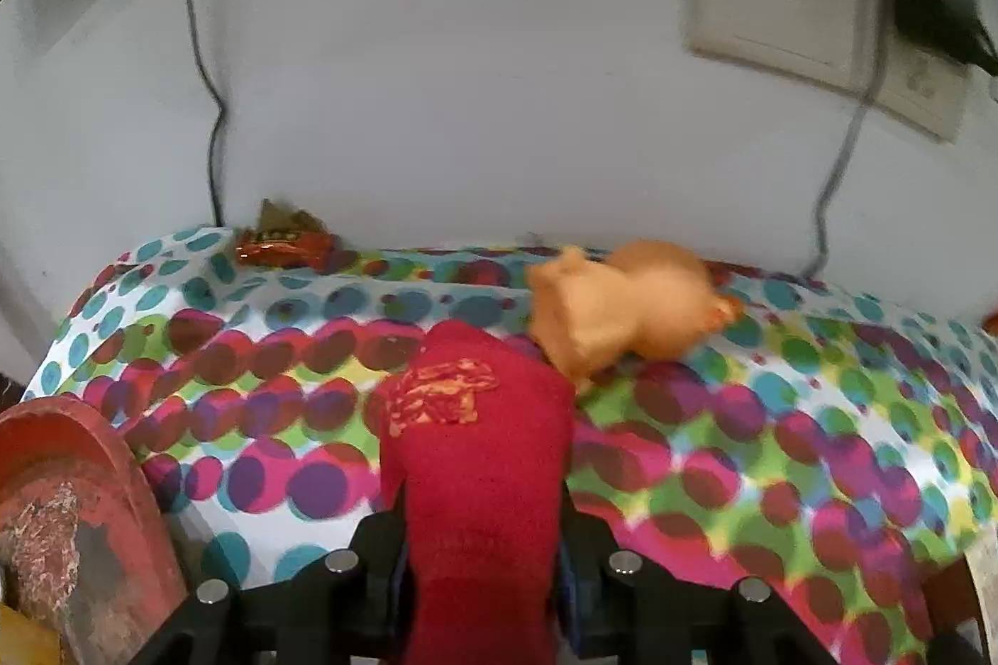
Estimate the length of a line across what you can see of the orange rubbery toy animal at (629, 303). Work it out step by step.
Actual size ~ 4.3 cm
Edges: (612, 252), (649, 360)
Size in pixels = sqrt((649 - 612)**2 + (360 - 252)**2) = 114 px
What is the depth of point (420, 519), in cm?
8.5
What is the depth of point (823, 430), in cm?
13.8
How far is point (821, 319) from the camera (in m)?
0.18
